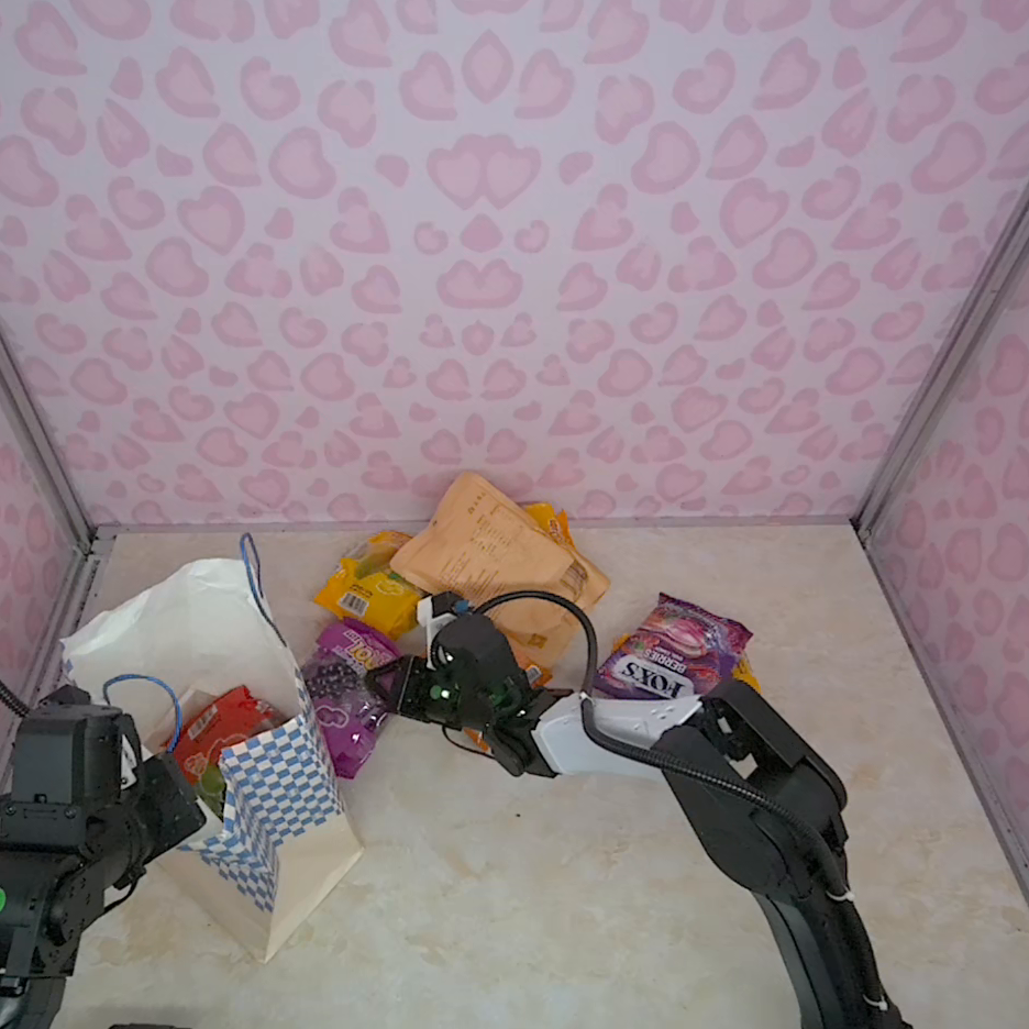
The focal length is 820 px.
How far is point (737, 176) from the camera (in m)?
0.892
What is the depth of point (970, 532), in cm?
106.3
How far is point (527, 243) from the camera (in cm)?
94.5
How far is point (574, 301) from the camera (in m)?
0.997
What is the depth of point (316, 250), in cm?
94.5
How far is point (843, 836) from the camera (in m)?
0.594
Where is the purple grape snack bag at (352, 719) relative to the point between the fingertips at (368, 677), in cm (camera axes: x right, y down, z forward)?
-1.4, 4.1, -5.5
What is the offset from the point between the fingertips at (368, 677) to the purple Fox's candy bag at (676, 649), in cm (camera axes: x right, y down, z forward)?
36.8, -3.4, 0.8
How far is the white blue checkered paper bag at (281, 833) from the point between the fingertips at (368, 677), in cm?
22.8
